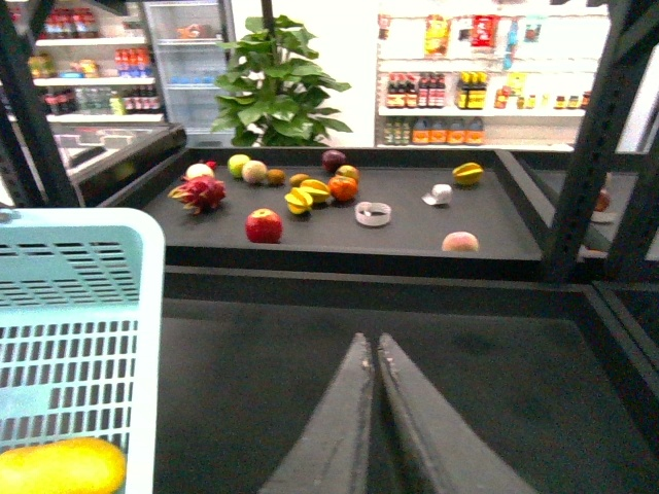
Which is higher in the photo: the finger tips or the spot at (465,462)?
the finger tips
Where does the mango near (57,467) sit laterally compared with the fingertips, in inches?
10.6 inches left
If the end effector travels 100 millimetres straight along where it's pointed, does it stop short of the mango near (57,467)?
yes
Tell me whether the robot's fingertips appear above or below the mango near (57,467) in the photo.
above
